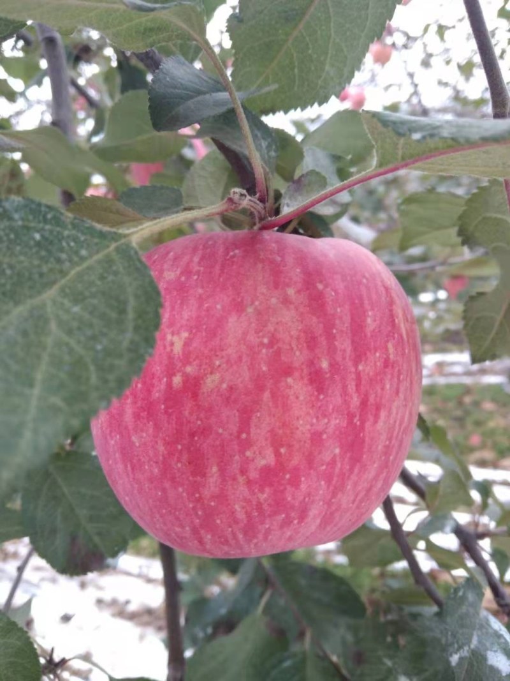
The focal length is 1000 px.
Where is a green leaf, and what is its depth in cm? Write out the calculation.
Position in the image: (74, 514)
Edge pixels: (50, 459), (100, 568)
Apparent size = √((100 − 50)² + (568 − 459)²) = 120 px
Physical size ≈ 4.1 cm
Depth = focal length × physical size ÷ apparent size = 1000 × 4.1 ÷ 120 = 34.2 cm
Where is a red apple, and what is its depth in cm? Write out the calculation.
Position in the image: (266, 395)
Edge pixels: (176, 547), (353, 245)
Apparent size = √((353 − 176)² + (547 − 245)²) = 350 px
Physical size ≈ 8.7 cm
Depth = focal length × physical size ÷ apparent size = 1000 × 8.7 ÷ 350 = 24.9 cm
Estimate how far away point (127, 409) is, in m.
0.25
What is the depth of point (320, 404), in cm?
24.4
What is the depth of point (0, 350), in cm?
19.6
